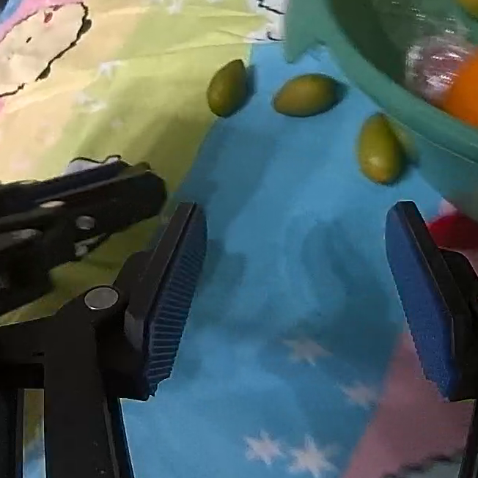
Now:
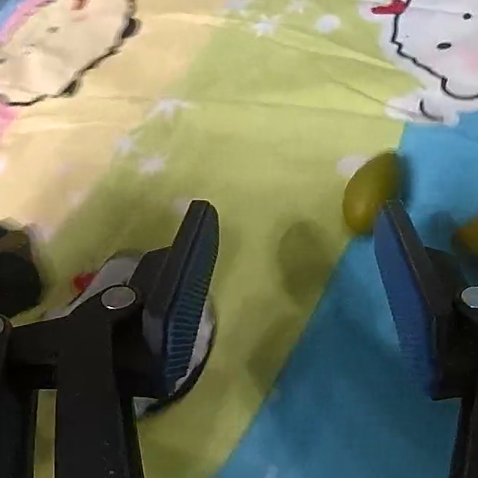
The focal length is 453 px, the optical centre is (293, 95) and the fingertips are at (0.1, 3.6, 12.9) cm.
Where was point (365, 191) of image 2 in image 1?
[220, 84]
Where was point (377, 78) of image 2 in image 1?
[242, 23]
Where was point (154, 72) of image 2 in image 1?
[100, 50]
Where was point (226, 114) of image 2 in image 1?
[145, 63]
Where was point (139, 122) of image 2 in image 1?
[89, 82]
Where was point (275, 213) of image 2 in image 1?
[170, 115]
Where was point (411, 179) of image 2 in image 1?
[255, 77]
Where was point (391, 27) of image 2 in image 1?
out of view
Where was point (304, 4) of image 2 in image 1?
out of view
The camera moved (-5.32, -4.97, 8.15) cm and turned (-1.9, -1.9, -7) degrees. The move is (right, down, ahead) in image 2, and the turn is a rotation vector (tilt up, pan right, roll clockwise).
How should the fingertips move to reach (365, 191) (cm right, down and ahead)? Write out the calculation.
Same point in image 1: (220, 84)
Lens distortion: small
With the camera's turn undone = (220, 84) rotated by (1.9, 1.9, 7) degrees = (238, 61)
Disparity in y = 61 - 191 = -130 px
Pixels from centre = 61 - 95 = -34 px
Depth = (focal length × move down - pixels from centre × move ahead) / disparity = (453 × (-4.97) - (-34) × 8.15) / (-130) = (-2251.41 - (-277.1)) / (-130) = -1974.31 / (-130) = 15.2 cm
Right of the camera = (x - centre x) × depth / focal length = (365 - 293) × 15.2 / 453 = 2.4 cm
Down from the camera = (y - centre y) × depth / focal length = (191 - 95) × 15.2 / 453 = 3.2 cm
From the fingertips = (right, down, depth) - fingertips = (2.4, 3.2, 15.2) - (0.1, 3.6, 12.9) = (2.3, -0.4, 2.3) cm
Would closing now pinch that exact spot? no
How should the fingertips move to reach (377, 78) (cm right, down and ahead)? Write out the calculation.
Same point in image 1: (242, 23)
Lens distortion: small
With the camera's turn undone = (242, 23) rotated by (1.9, 1.9, 7) degrees = (267, 3)
Disparity in x = 267 - 377 = -110 px
Pixels from centre = 267 - 293 = -26 px
Depth = (focal length × move right - pixels from centre × move ahead) / disparity = (453 × (-5.32) - (-26) × 8.15) / (-110) = (-2409.96 - (-211.9)) / (-110) = -2198.06 / (-110) = 20.0 cm
Right of the camera = (x - centre x) × depth / focal length = (377 - 293) × 20.0 / 453 = 3.7 cm
Down from the camera = (y - centre y) × depth / focal length = (78 - 95) × 20.0 / 453 = -0.8 cm
From the fingertips = (right, down, depth) - fingertips = (3.7, -0.8, 20.0) - (0.1, 3.6, 12.9) = (3.6, -4.4, 7.1) cm
Would closing now pinch that exact spot? no
